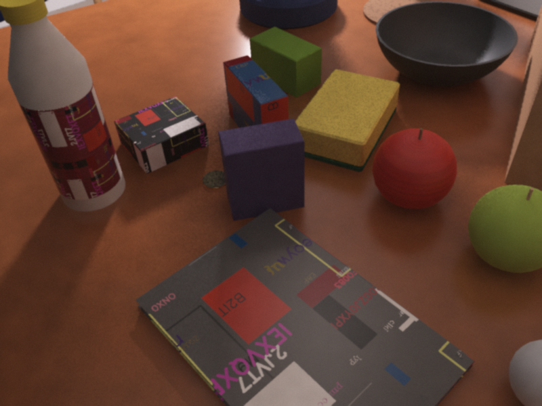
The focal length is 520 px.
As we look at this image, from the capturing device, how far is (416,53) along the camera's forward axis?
0.641 m

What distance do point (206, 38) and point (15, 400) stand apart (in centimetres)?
50.5

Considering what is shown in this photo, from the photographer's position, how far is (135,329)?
38.7 cm

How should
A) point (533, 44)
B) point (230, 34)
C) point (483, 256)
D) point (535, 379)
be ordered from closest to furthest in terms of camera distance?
1. point (535, 379)
2. point (483, 256)
3. point (533, 44)
4. point (230, 34)

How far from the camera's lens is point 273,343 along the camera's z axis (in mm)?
363

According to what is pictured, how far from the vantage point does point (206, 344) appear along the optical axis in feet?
1.198

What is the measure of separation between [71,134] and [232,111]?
7.42 inches

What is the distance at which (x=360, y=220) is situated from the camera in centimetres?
45.4

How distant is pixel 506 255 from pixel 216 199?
0.246 m

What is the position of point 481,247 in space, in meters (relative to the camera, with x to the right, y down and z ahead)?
(0.157, 0.034, 0.391)

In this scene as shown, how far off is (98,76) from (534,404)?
568 mm

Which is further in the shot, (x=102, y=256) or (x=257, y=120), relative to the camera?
(x=257, y=120)

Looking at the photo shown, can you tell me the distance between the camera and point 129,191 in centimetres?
49.4

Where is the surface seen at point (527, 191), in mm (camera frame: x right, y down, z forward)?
(188, -9, 384)

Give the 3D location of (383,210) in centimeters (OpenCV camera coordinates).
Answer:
(9.9, 0.6, 46.2)

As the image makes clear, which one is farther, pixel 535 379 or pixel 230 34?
pixel 230 34

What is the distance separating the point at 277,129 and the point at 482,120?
9.79 inches

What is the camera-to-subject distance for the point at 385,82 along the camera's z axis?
21.39 inches

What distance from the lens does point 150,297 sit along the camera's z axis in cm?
39.5

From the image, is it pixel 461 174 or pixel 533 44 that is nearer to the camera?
pixel 461 174

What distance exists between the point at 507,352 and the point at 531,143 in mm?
184

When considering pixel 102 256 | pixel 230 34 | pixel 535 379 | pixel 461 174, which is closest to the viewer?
pixel 535 379

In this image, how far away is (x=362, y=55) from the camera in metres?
0.652
